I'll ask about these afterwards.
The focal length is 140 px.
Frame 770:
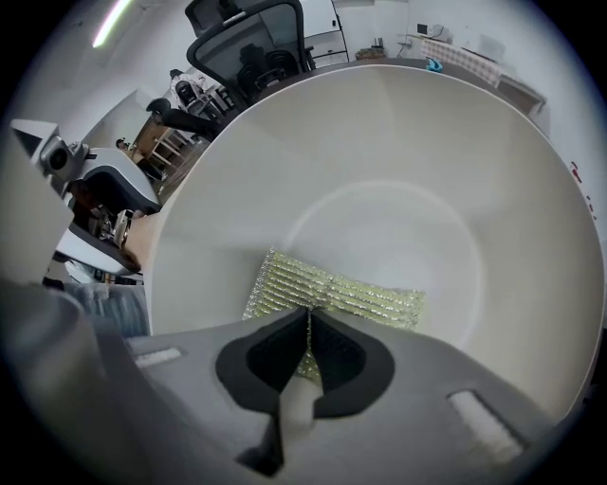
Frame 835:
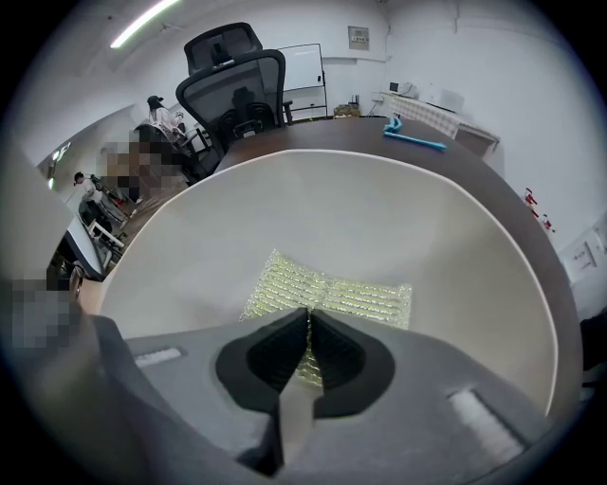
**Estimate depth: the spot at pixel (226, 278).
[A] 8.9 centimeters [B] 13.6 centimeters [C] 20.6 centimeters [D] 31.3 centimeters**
B

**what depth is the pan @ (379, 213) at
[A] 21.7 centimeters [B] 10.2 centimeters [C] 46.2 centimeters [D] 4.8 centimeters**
B

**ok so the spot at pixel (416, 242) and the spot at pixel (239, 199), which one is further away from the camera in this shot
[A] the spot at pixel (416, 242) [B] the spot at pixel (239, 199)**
B

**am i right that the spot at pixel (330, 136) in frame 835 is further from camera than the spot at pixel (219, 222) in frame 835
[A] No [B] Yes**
B

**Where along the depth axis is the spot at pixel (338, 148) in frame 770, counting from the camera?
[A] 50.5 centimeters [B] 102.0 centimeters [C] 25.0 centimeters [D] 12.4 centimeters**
D

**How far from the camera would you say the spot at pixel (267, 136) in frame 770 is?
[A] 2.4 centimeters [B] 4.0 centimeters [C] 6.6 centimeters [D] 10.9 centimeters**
D

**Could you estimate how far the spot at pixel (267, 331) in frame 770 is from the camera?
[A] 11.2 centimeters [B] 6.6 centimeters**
B

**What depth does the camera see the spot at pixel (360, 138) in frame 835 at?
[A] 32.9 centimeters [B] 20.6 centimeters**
A

